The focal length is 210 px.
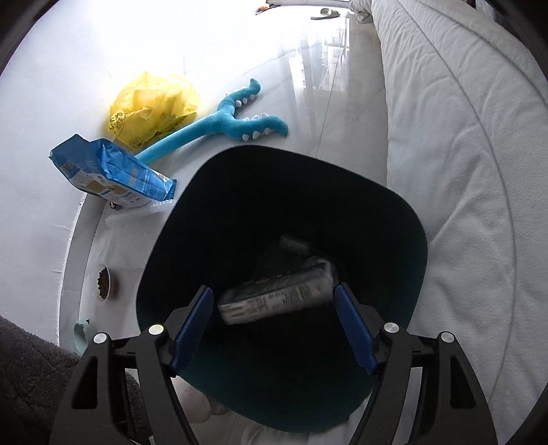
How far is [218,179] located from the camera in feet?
0.674

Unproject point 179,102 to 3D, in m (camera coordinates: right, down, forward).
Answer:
(-0.296, -0.402, 0.524)

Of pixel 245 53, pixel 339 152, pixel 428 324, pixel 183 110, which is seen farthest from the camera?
pixel 245 53

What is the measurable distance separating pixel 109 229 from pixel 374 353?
0.768 m

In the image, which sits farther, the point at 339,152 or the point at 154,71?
the point at 154,71

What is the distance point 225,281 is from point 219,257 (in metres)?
0.056

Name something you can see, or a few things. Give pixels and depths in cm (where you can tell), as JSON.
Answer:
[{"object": "dark teal bin", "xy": [240, 205], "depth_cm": 26.7}, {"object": "blurred silvery printed package", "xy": [277, 298], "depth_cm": 10.9}, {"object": "pet food bowl", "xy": [103, 282], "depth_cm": 49.5}, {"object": "mint cup", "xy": [84, 334]}, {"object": "yellow bag", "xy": [154, 103], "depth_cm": 49.8}, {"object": "blue plush toy", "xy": [223, 120], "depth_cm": 52.0}]

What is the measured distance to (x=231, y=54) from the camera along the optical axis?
0.732m

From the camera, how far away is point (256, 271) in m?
0.410

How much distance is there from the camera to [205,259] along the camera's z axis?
252mm

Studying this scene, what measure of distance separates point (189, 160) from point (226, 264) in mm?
397

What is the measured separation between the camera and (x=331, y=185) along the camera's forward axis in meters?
0.184

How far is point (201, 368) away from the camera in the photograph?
0.528 ft

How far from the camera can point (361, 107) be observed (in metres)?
0.514

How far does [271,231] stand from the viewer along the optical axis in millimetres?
403

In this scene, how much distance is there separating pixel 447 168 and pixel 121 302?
72.4 cm

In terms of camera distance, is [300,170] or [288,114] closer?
[300,170]

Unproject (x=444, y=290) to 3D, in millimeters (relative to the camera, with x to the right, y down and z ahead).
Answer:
(100, 35, 90)
